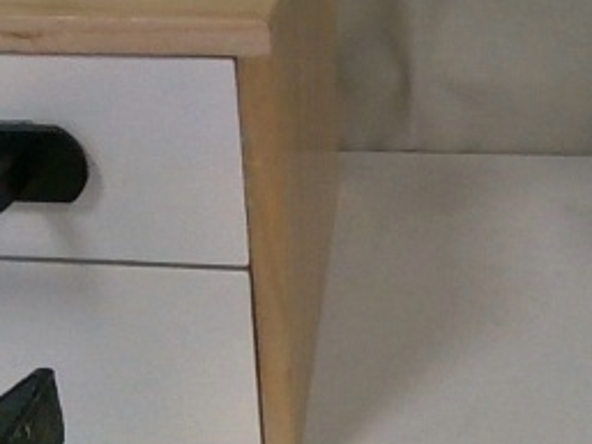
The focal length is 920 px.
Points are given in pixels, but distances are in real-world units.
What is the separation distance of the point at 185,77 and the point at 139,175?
4.1cm

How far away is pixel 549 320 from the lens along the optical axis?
485 millimetres

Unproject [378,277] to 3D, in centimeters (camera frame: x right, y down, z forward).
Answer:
(4.8, 3.1, 52.1)

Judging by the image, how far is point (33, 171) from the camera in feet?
1.013

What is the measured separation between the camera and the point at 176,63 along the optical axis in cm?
28.6

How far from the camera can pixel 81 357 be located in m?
0.361

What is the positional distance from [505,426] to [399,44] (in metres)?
0.267

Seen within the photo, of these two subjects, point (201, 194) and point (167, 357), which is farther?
point (167, 357)

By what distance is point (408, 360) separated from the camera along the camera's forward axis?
18.19 inches

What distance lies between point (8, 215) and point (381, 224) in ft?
0.935

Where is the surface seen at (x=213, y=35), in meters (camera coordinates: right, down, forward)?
(-0.025, -0.057, 0.280)

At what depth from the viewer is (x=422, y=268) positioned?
0.528 metres

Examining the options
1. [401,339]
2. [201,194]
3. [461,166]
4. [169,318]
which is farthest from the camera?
[461,166]

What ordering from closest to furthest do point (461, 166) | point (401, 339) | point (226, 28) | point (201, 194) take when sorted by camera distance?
point (226, 28), point (201, 194), point (401, 339), point (461, 166)

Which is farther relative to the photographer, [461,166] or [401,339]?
[461,166]

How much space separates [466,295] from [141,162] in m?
0.252

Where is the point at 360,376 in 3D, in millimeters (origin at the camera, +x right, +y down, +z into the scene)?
(32, 75, 453)

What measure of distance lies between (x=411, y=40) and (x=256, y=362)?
11.69 inches

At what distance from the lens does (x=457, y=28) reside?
0.579m

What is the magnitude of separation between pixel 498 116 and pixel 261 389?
0.325 m

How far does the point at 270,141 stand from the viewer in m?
0.298

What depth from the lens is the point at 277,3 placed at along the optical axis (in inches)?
11.50

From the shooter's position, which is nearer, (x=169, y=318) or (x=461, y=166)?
(x=169, y=318)
